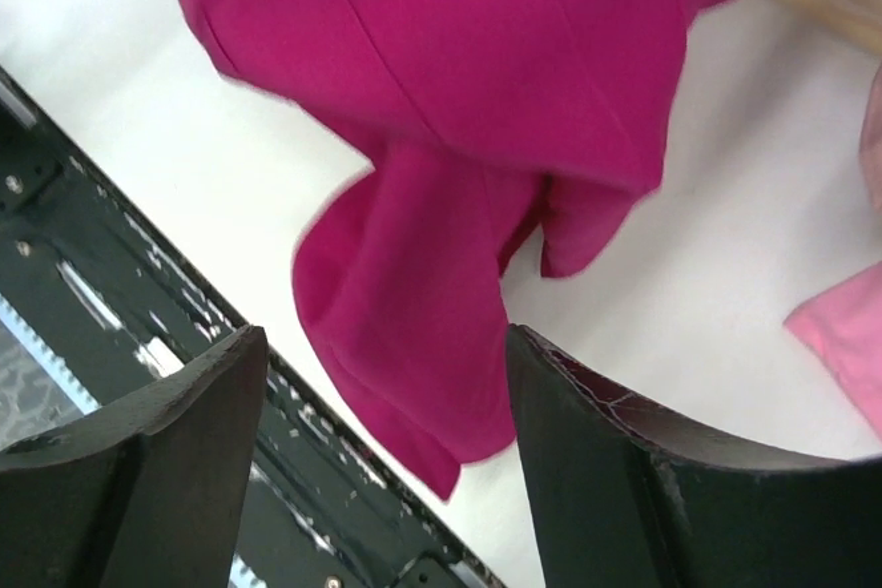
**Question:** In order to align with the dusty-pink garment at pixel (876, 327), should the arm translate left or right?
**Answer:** Right

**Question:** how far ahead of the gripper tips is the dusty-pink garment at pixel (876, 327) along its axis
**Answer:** About 14.8 cm

